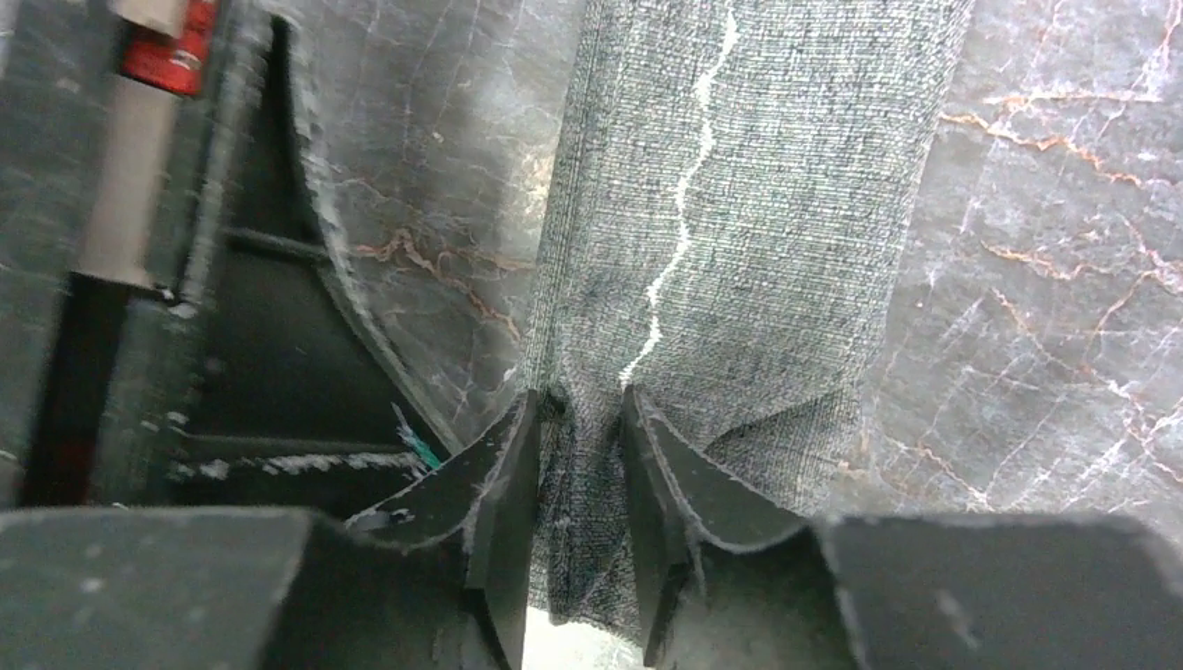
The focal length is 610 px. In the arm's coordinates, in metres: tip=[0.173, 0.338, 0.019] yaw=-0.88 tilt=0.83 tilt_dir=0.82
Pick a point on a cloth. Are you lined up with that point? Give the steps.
Cloth: pixel (749, 122)
Going straight down, the gripper lands at: (582, 404)
Gap right in the picture ~ 0.039 m
Gap up in the picture ~ 0.068 m
Picture right, in the arm's axes = (cos(yaw), sin(yaw)) = (cos(-0.88), sin(-0.88)) = (0.637, -0.771)
Picture up, in the arm's axes = (-sin(yaw), cos(yaw)) = (0.771, 0.637)
Move = gap right * picture right + gap up * picture up = 0.039 * (0.637, -0.771) + 0.068 * (0.771, 0.637) = (0.077, 0.013) m
Goal = tip + move = (0.173, 0.338) + (0.077, 0.013) = (0.250, 0.351) m
Length of the move = sqrt(0.077**2 + 0.013**2) = 0.078 m
Lined up (within 0.02 m)? 0.078 >= 0.02, so no
